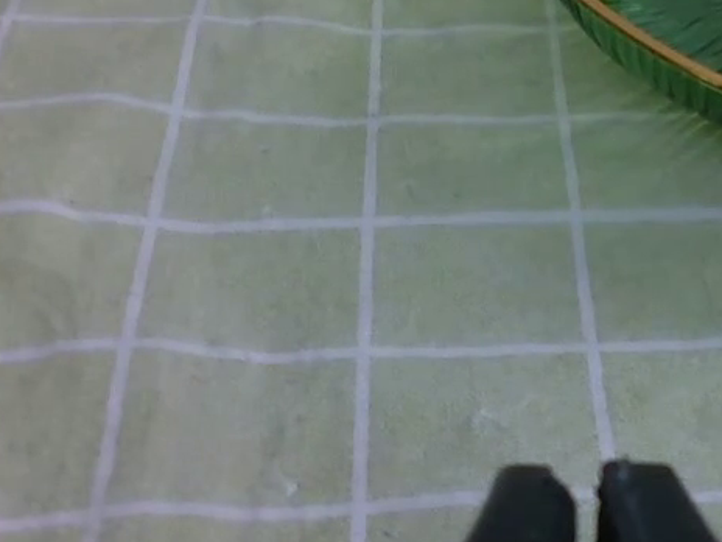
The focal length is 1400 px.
[request] What depth would a depth sensor at the camera report for the spot at x=341, y=170? Use a full sentence.
[reply] The depth at the spot at x=341, y=170 is 335 mm.
[request] Which object has the greater depth, the spot at x=607, y=419 or the spot at x=59, y=136? Use a full sentence.
[reply] Of the pair the spot at x=607, y=419 and the spot at x=59, y=136, the one farther out is the spot at x=59, y=136.
[request] Which sits in front relative to the camera, the spot at x=658, y=119 or the spot at x=512, y=369? Use a full sentence.
[reply] Depth-wise, of the spot at x=658, y=119 and the spot at x=512, y=369, the nearer is the spot at x=512, y=369.
[request] Range to the spot at x=560, y=197? Use a full sentence.
[reply] The photo places the spot at x=560, y=197 at a depth of 325 mm.
[request] Does the spot at x=705, y=427 fall at a range of less than 100 mm from the camera?
[reply] No
[request] What distance separates the spot at x=607, y=419 from the spot at x=658, y=119? Use a full sentence.
[reply] The vector from the spot at x=607, y=419 to the spot at x=658, y=119 has a length of 99 mm.
[request] What's the distance between the spot at x=59, y=136 and the spot at x=341, y=170? Use a full sentence.
[reply] The distance of the spot at x=59, y=136 from the spot at x=341, y=170 is about 68 mm.
